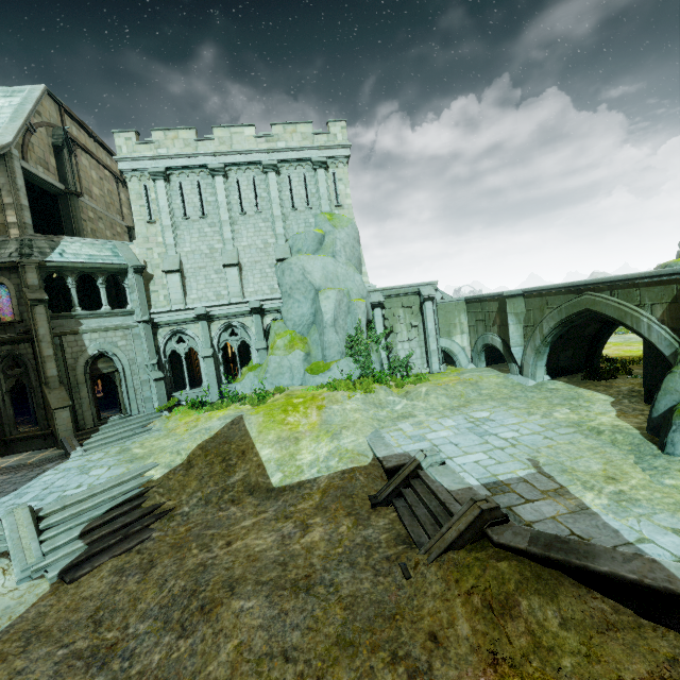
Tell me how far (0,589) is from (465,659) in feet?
36.1

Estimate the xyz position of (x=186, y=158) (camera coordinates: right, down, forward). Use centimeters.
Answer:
(-923, -1089, 2044)

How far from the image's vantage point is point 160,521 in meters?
10.8

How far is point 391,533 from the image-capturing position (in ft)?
28.9

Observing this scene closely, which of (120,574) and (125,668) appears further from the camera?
(120,574)

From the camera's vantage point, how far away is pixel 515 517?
7.48 m

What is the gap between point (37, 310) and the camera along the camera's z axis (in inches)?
635

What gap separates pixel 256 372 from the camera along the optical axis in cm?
2088

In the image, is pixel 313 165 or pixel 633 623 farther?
pixel 313 165

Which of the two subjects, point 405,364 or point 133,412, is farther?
point 405,364

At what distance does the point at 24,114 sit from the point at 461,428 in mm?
27280

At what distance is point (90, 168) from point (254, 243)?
48.2ft

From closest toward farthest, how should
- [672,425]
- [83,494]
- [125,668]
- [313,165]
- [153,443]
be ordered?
[125,668]
[672,425]
[83,494]
[153,443]
[313,165]

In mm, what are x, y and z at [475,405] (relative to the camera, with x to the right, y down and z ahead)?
(6216, 2998, 15602)

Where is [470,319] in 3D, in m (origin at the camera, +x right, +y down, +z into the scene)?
(8.90, -1.42, 23.25)

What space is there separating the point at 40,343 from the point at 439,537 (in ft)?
62.5

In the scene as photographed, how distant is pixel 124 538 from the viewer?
33.0 feet

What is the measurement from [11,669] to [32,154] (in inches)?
911

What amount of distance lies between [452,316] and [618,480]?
1595 cm

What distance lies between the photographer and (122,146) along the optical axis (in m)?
19.9

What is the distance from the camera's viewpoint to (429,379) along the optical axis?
21016mm

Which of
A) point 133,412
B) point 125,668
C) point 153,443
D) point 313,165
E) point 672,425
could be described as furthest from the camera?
point 313,165

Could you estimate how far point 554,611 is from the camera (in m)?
5.80
